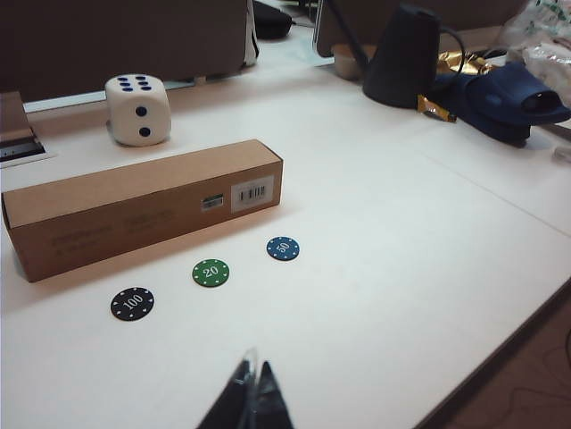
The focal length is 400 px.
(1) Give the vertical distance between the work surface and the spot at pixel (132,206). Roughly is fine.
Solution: It's 6cm up.
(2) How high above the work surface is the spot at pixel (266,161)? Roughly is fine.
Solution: It's 7cm up.
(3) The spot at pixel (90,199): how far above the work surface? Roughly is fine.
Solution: Its height is 7cm.
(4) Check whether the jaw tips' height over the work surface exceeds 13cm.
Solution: yes
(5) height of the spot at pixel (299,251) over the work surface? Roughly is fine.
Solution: Its height is 0cm.
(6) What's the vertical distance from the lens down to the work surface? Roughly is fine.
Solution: The camera is at 32cm.
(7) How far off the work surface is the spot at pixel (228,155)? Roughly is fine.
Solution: Its height is 7cm.
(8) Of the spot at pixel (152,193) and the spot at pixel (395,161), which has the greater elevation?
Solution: It's the spot at pixel (152,193).
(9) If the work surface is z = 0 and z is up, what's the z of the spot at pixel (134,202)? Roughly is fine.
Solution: Its height is 6cm.
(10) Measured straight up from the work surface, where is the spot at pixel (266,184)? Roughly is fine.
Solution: It's 4cm up.
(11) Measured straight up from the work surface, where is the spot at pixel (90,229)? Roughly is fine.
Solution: Its height is 4cm.
